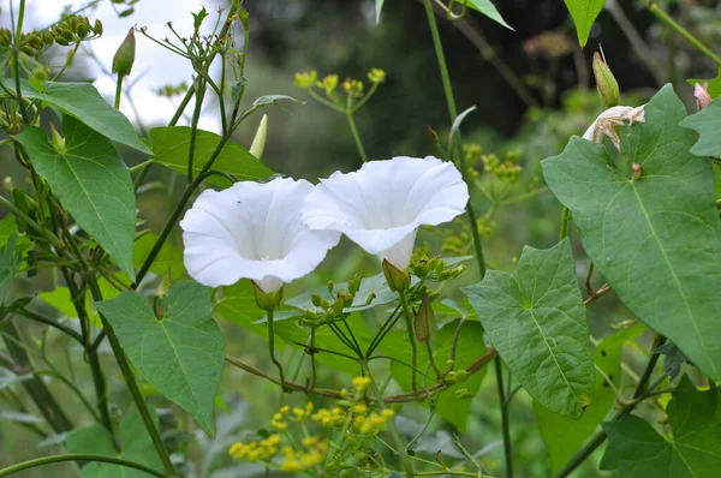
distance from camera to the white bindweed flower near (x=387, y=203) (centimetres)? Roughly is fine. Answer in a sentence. Seen from the camera, the white bindweed flower near (x=387, y=203) lies at a depth of 43 cm.
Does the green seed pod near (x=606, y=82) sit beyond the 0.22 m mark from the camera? Yes
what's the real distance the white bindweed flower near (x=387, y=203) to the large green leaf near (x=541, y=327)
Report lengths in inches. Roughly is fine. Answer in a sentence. From the white bindweed flower near (x=387, y=203) to the large green leaf near (x=541, y=327) it is 3 in.
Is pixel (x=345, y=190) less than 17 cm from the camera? No
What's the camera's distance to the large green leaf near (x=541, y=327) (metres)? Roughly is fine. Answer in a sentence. The range from the camera to the large green leaf near (x=541, y=327) is 0.40 m.
